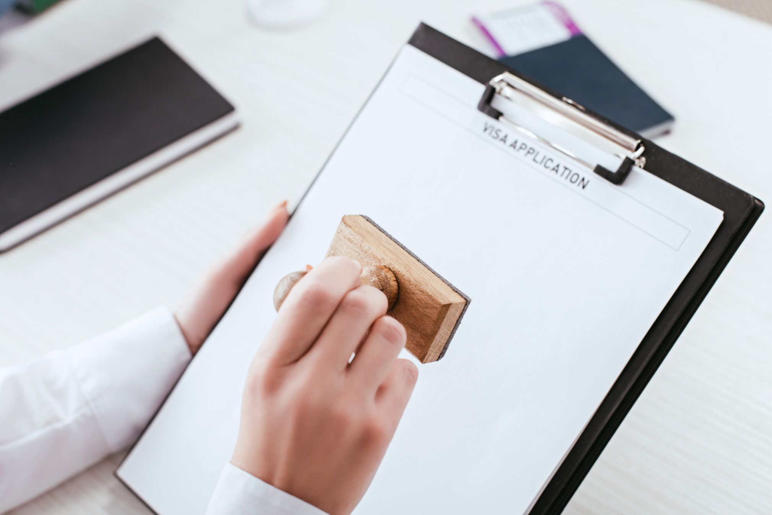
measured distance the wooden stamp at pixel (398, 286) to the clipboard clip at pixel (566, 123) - 0.14 m.
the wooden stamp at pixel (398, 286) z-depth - 0.43 m.
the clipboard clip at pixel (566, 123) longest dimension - 0.10 m.
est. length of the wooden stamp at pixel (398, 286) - 0.08 m.
